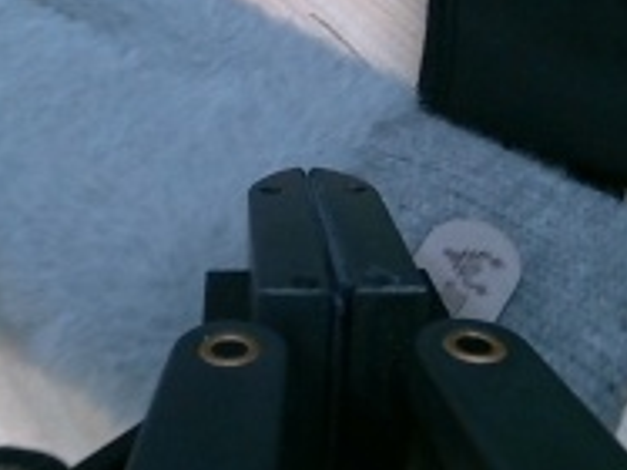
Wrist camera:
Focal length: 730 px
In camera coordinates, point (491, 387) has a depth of 0.066m.
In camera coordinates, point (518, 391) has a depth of 0.066m.
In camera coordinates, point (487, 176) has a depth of 0.153m.
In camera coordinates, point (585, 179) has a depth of 0.161m.
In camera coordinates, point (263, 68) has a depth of 0.173m.
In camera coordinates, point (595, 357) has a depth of 0.122m.
